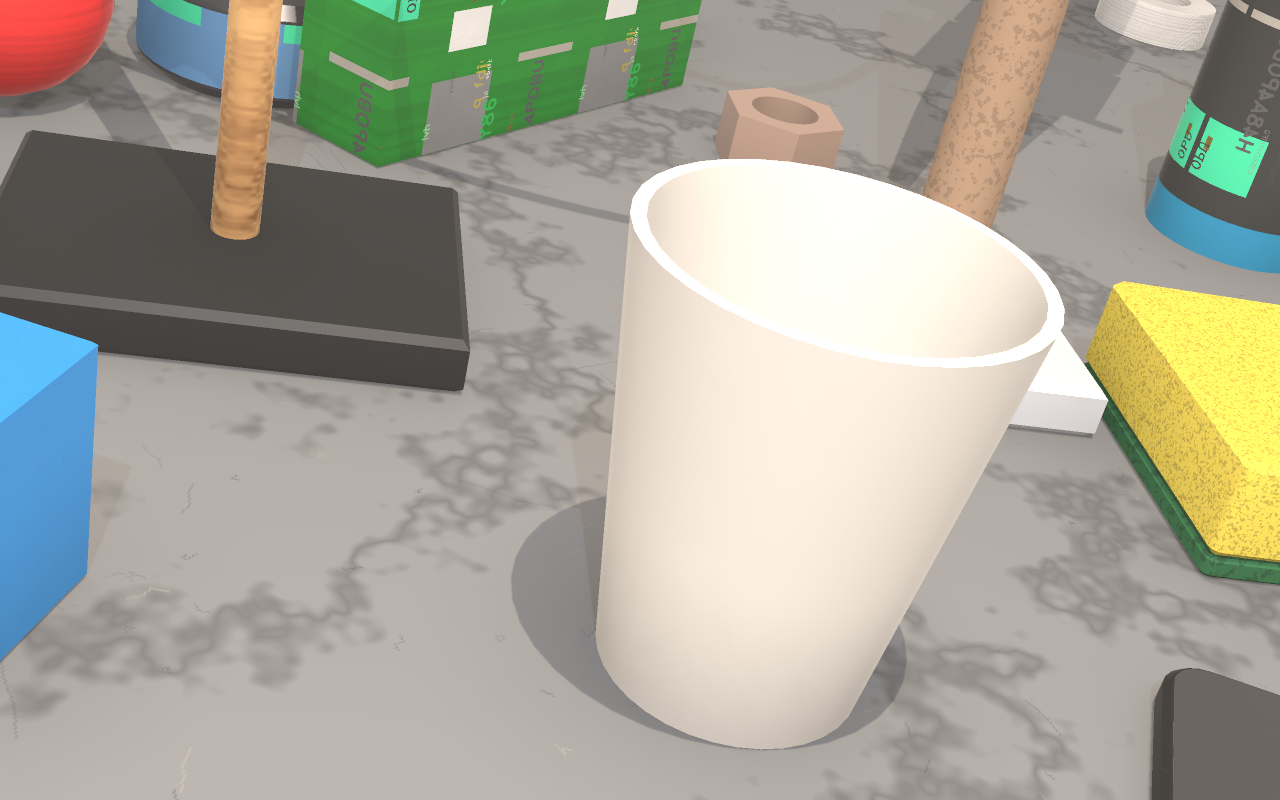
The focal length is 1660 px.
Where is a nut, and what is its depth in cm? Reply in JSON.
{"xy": [778, 128], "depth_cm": 56.8}
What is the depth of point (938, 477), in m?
0.287
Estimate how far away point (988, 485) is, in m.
0.430
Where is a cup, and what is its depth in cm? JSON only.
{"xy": [796, 435], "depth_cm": 27.6}
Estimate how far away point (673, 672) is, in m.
0.316
